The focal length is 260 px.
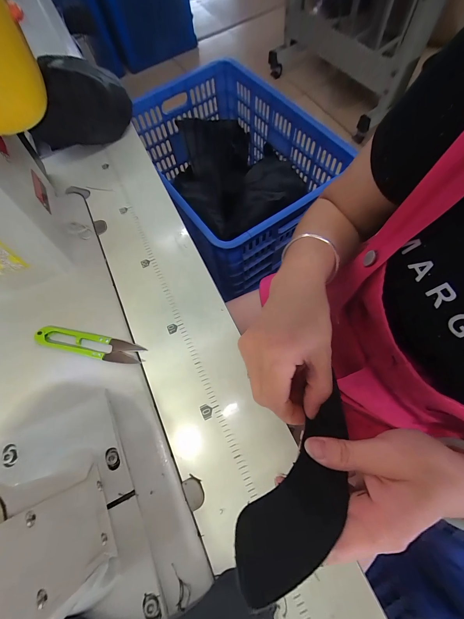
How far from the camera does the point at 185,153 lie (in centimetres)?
92.0

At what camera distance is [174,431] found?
10.22 inches

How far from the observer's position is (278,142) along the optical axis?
0.777 metres

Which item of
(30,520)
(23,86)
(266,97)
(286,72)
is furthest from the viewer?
(286,72)

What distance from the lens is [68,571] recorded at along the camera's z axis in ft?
0.493

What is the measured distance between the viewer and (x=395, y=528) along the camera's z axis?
14.3cm

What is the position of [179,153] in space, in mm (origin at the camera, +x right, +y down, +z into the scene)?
(-184, -552, 913)

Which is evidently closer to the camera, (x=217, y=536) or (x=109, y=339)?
(x=217, y=536)

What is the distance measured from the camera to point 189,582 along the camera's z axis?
21.3 centimetres

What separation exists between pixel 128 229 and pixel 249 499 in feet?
1.131

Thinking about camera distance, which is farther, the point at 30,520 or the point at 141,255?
the point at 141,255

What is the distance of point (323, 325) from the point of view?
0.660 feet

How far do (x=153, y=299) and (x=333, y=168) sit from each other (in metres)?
0.600

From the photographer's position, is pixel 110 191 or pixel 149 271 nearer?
pixel 149 271

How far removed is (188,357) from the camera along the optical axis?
28.8 centimetres

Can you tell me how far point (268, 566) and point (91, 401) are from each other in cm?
21.8

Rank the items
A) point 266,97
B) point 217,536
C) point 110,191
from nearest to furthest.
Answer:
1. point 217,536
2. point 110,191
3. point 266,97

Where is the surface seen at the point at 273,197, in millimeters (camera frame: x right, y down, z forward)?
(104, -278, 645)

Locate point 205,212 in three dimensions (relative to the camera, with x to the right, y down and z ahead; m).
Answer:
(-0.075, -0.279, 0.741)

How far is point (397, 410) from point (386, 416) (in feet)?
0.099

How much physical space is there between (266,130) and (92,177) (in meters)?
0.614

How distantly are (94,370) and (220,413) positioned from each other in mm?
141

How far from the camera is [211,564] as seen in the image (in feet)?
0.725
